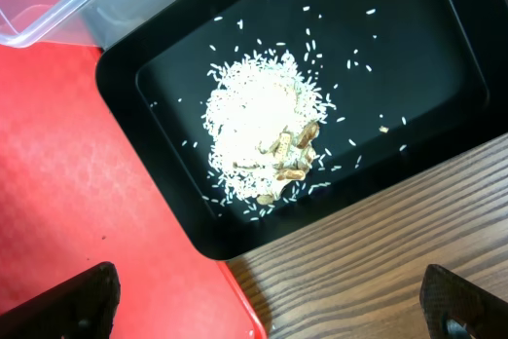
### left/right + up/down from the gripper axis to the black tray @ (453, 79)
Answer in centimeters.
14.0 cm to the right; 3.0 cm up

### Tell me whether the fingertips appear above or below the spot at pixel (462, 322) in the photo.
above

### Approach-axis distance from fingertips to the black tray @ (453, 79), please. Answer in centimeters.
17.4 cm

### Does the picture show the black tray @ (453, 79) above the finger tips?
yes

